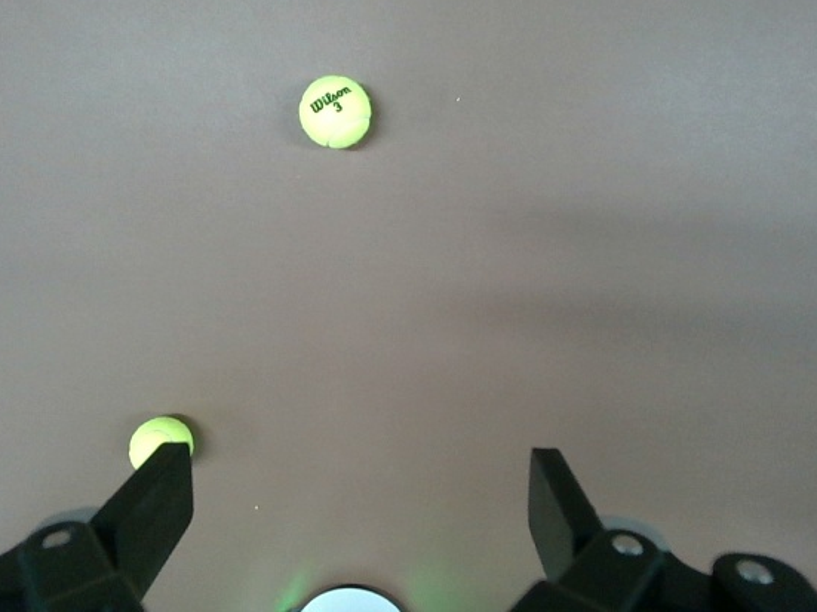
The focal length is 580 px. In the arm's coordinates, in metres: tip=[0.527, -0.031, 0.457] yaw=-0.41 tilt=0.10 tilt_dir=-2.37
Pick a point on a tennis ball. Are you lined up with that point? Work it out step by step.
Tennis ball: at (335, 101)
Spot straight below the gripper: (403, 244)
Error right in the picture ≈ -0.059 m
Error up in the picture ≈ 0.144 m
Picture right, in the arm's axes = (cos(yaw), sin(yaw)) = (cos(-0.41), sin(-0.41)) = (0.917, -0.399)
Picture up, in the arm's axes = (-sin(yaw), cos(yaw)) = (0.399, 0.917)
Move = error right × picture right + error up × picture up = -0.059 × (0.917, -0.399) + 0.144 × (0.399, 0.917) = (0.003, 0.156) m
Target = tip + move = (0.527, -0.031) + (0.003, 0.156) = (0.530, 0.125) m
Length of the move = √(0.003² + 0.156²) = 0.156 m
Lined up (within 0.02 m)? 0.156 ≥ 0.02, so no
